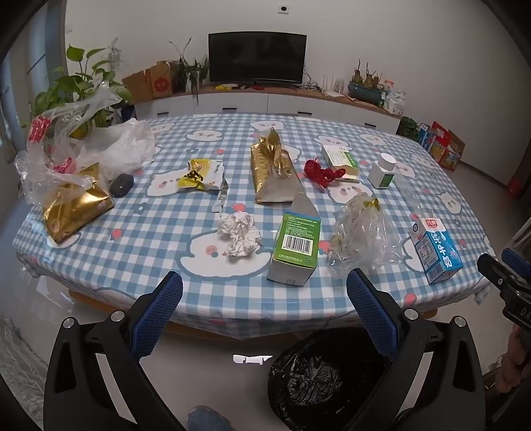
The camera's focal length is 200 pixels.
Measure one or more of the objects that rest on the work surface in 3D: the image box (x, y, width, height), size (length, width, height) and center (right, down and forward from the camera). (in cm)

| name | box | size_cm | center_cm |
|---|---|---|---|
| green and white box | [267, 193, 54, 93] | [13.9, 4.8, 5.0] | [4.4, 2.2, 26.3] |
| clear plastic bag | [328, 193, 72, 85] | [10.0, 7.4, 8.1] | [11.5, 3.4, 23.6] |
| crumpled white tissue | [218, 212, 44, 45] | [5.5, 4.5, 3.5] | [-3.4, 2.7, 26.3] |

